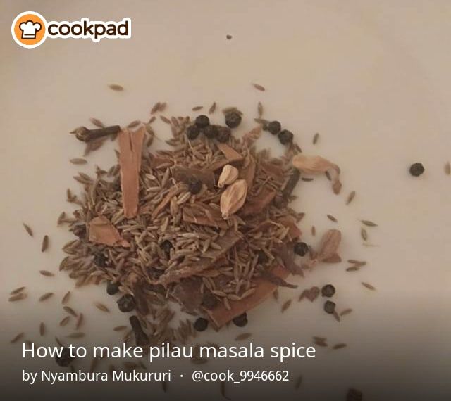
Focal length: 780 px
1. How long is the cinnamon bark piece at (130,168) in actual size?
Lengthwise, the cinnamon bark piece at (130,168) comes in at around 3cm.
2. is the pile of spice at (193,224) over 5.2cm wide
yes
